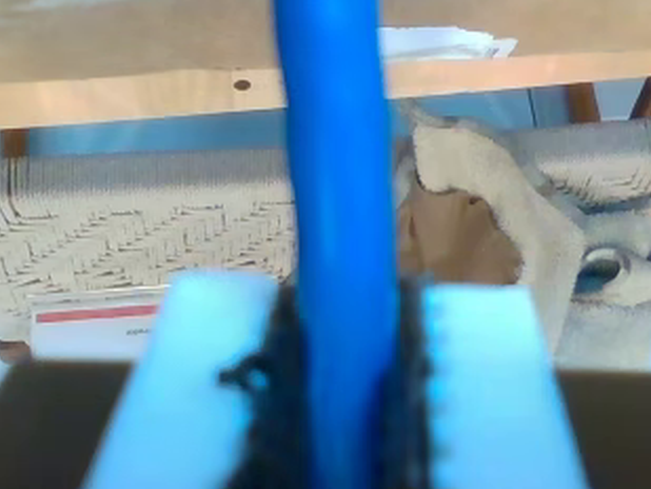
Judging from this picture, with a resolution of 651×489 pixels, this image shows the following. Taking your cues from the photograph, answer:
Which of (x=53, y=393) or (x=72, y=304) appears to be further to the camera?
(x=72, y=304)

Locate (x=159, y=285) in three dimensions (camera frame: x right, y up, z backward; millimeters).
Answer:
(-202, -50, -1565)

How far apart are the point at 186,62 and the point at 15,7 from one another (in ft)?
0.189

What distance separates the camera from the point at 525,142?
4.654ft

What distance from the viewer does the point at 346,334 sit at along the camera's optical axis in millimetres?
97

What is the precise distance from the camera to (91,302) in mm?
1584

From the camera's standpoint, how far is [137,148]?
141.9 centimetres

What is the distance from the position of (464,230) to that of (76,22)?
1077 millimetres

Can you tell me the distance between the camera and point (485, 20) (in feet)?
1.266

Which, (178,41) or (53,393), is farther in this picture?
(178,41)

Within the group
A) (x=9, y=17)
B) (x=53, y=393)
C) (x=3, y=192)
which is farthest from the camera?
(x=3, y=192)

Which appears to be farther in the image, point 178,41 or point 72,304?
point 72,304

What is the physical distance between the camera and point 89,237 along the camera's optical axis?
1442mm

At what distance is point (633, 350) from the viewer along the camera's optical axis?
156.2 cm

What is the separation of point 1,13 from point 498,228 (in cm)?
107.8

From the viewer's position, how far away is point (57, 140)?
4.751 ft

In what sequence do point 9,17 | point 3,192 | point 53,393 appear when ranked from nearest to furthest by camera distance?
point 53,393 < point 9,17 < point 3,192

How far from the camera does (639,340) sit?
1.552m

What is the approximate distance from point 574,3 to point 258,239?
1115mm

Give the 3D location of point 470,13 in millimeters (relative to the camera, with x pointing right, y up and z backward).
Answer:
(43, 68, -383)

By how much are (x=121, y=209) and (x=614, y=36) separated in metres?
1.045

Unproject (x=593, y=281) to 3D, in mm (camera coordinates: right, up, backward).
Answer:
(316, -43, -1503)

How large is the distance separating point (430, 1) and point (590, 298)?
45.78 inches
